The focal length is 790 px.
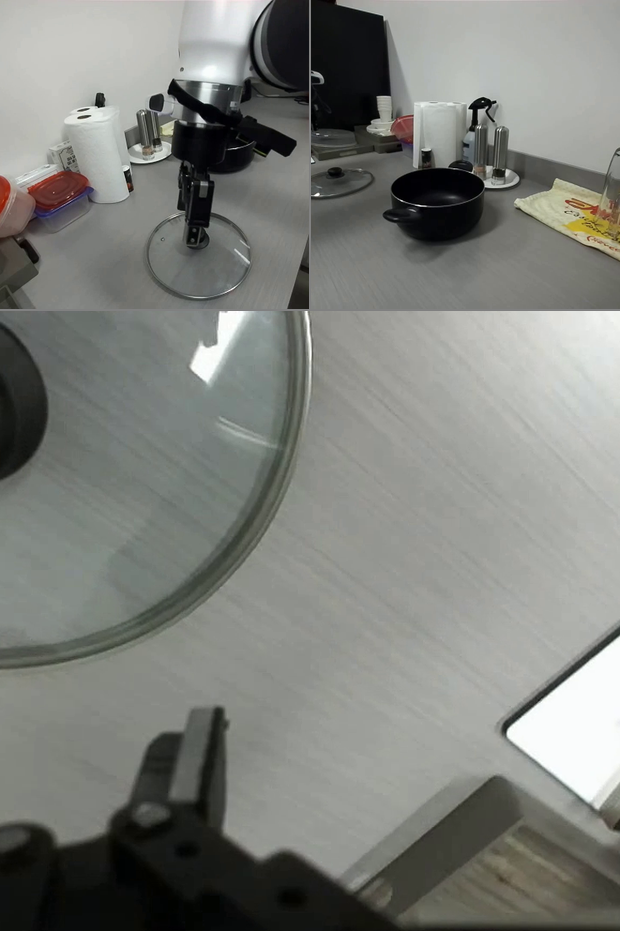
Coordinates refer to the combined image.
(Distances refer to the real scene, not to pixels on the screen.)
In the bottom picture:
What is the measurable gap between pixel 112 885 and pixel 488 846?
32.6 centimetres

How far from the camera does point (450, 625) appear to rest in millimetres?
376

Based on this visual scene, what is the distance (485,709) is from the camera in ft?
1.334

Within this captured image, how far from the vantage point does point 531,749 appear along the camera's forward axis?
0.421 metres

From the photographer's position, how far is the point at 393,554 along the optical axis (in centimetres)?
35.1

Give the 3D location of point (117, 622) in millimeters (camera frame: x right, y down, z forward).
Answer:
(-86, 1, 347)

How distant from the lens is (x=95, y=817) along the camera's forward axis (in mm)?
403

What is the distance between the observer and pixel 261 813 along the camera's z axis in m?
0.420

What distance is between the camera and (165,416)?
305mm

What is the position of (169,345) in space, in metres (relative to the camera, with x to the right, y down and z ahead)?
(-0.052, -0.101, 0.292)

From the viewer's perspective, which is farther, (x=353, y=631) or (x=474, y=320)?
(x=353, y=631)

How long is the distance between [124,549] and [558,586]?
0.201 meters

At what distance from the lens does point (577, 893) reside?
443mm

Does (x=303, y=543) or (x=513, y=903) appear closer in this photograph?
(x=303, y=543)

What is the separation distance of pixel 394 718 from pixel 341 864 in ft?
0.352

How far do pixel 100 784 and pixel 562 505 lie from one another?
0.847 feet

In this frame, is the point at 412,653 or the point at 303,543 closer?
the point at 303,543
